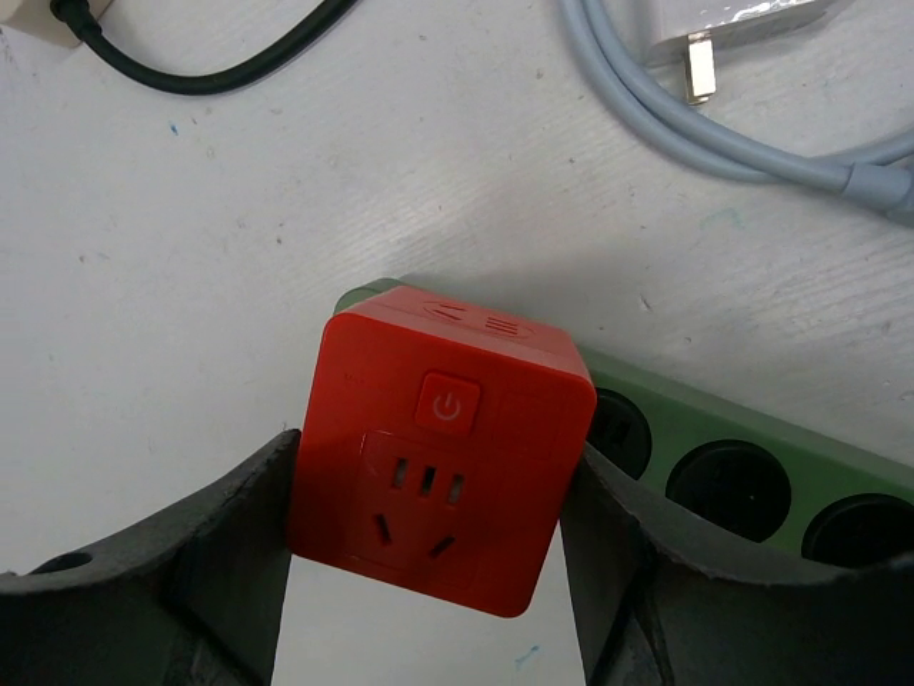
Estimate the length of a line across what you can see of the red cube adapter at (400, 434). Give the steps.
Actual size ~ 5.7 cm
Opposite edges: (307, 407), (567, 483)
Size in the image = sqrt((567 - 307)**2 + (483 - 407)**2) = 271 px
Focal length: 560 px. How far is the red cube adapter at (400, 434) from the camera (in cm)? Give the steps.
Depth = focal length * actual size / size in the image = 560 * 5.7 / 271 = 11.8 cm
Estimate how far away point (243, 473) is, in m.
0.11
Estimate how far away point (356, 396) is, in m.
0.12
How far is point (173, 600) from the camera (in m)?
0.07
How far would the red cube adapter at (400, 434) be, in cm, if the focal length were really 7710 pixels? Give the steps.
Depth = focal length * actual size / size in the image = 7710 * 5.7 / 271 = 162.2 cm
